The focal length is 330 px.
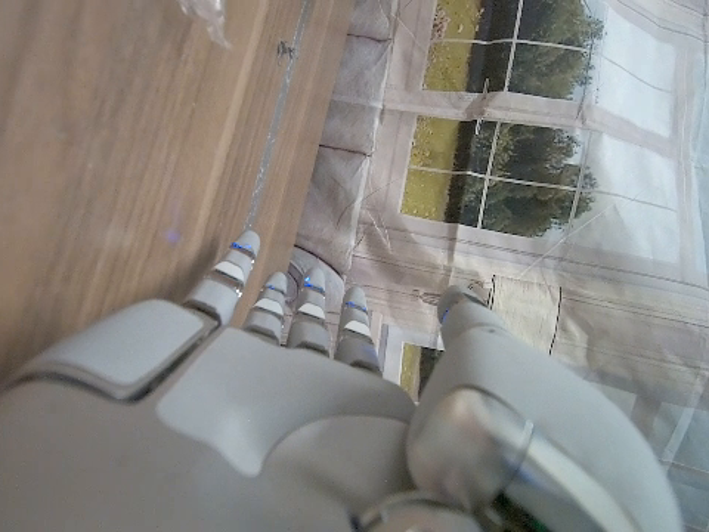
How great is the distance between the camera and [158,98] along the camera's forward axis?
0.113 metres

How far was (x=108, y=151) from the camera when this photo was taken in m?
0.095

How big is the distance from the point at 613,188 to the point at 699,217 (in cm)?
15.1

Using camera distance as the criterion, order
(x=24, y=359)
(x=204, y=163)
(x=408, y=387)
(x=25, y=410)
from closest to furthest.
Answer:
(x=25, y=410) → (x=24, y=359) → (x=204, y=163) → (x=408, y=387)

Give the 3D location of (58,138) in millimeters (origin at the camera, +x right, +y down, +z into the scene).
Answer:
(-74, -30, 77)

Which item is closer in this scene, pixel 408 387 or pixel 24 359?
pixel 24 359

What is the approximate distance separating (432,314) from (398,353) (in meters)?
0.082

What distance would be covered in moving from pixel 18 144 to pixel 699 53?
2.904 feet

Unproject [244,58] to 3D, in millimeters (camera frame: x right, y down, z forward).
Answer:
(-60, -104, 178)

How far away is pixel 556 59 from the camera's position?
1.749 ft

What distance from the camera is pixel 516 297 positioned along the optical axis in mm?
535

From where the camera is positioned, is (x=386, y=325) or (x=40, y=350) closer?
(x=40, y=350)

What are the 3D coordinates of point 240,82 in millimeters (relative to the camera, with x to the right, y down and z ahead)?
(-63, -92, 177)

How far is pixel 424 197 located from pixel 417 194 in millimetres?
13

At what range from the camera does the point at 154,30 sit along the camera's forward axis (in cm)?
10.4

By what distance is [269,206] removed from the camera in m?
0.304

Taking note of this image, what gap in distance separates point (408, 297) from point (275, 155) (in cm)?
33.5

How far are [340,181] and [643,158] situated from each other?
0.461 metres

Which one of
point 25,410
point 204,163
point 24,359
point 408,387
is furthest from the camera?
point 408,387

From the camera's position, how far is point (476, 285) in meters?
0.532

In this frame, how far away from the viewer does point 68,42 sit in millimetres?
76

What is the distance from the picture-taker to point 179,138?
0.429 feet
